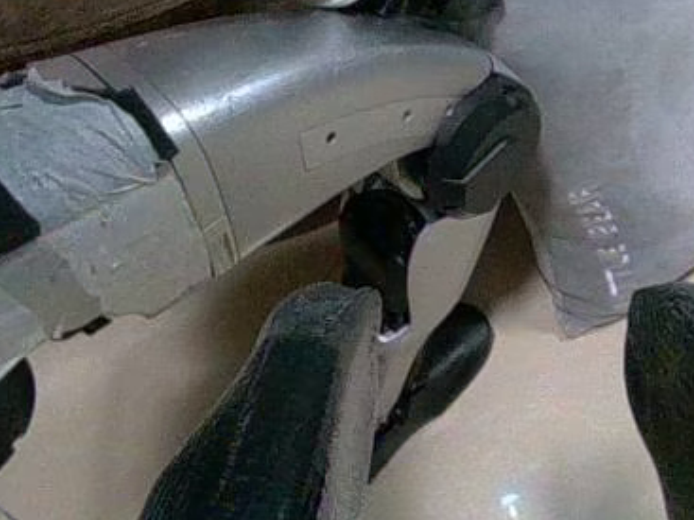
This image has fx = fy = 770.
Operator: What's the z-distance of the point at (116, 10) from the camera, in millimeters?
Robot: 411 mm or so.
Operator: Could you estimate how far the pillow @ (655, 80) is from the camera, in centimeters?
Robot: Its depth is about 46.1 cm.
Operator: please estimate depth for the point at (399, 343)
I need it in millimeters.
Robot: 539 mm or so.
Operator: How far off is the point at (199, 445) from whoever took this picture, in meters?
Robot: The depth is 0.071 m.
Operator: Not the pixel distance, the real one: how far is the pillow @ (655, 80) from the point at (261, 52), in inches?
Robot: Around 11.0 in, point to point.
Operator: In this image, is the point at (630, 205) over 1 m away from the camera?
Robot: nope
